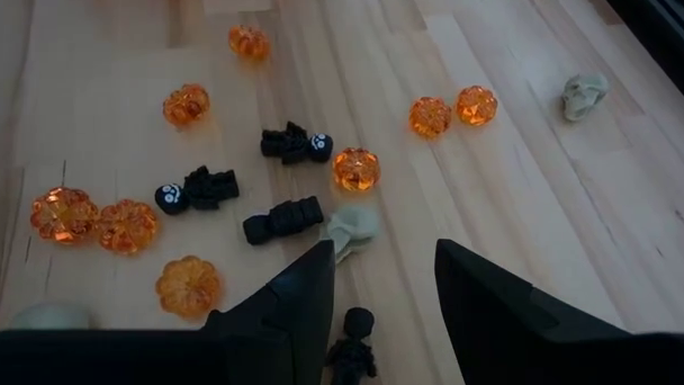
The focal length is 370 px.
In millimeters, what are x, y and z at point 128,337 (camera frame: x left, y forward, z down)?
(21, 36, 14)

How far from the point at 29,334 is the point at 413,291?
14.3cm

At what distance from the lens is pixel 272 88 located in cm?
20.5

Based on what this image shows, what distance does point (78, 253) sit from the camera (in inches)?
6.08

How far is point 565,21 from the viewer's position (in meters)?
0.259

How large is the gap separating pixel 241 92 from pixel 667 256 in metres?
0.239

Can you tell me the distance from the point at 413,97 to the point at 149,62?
0.150 metres

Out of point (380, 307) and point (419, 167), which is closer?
point (380, 307)

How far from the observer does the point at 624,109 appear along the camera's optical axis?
22.6 cm

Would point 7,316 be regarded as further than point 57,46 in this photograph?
No

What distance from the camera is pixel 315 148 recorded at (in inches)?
7.04

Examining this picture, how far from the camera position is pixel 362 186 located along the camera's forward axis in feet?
0.574

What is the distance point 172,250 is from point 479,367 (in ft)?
0.432

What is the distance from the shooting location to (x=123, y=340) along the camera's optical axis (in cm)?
3.6

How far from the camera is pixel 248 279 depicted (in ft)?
0.513

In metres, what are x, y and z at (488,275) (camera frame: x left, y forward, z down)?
(-0.033, 0.080, 0.018)

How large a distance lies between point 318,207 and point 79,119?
129 millimetres

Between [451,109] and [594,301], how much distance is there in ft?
0.397

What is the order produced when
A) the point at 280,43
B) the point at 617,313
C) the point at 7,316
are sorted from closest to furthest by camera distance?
the point at 7,316
the point at 617,313
the point at 280,43

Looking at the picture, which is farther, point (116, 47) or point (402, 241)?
point (116, 47)

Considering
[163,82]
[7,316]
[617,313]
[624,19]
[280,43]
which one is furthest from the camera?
[624,19]

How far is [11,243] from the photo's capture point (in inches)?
6.06

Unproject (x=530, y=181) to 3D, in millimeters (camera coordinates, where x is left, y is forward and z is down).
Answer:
(-101, 194, -6)
